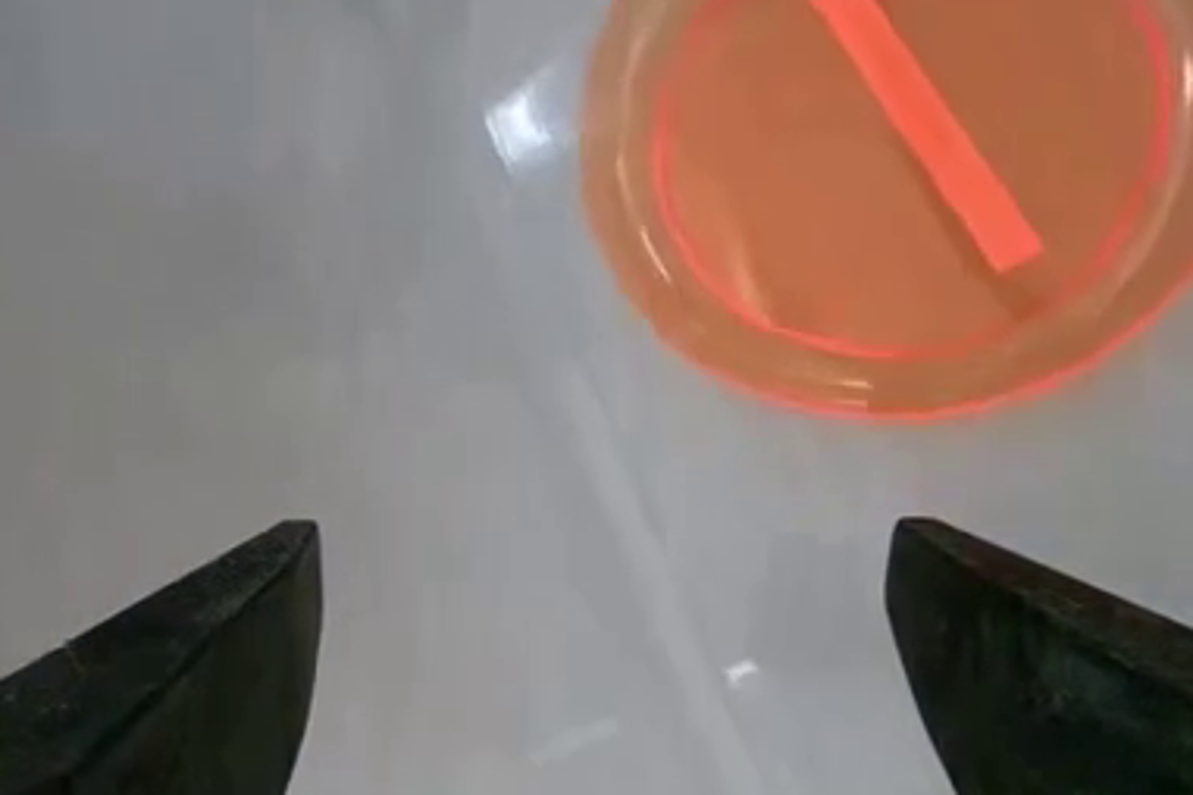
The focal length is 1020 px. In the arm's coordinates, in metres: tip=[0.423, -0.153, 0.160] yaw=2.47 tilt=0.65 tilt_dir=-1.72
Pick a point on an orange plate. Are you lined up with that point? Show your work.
Orange plate: pixel (931, 82)
Going straight down, the gripper lands at: (791, 600)
Error right in the image ~ 0.043 m
Error up in the image ~ 0.125 m
Image right, in the arm's axes = (cos(yaw), sin(yaw)) = (cos(2.47), sin(2.47)) = (-0.783, 0.622)
Image up, in the arm's axes = (-sin(yaw), cos(yaw)) = (-0.622, -0.783)
Move = error right * image right + error up * image up = 0.043 * (-0.783, 0.622) + 0.125 * (-0.622, -0.783) = (-0.111, -0.071) m
Goal = tip + move = (0.423, -0.153) + (-0.111, -0.071) = (0.312, -0.224) m
Distance to move = sqrt((-0.111)**2 + (-0.071)**2) = 0.132 m
Lined up (within 0.02 m)? 0.132 >= 0.02, so no
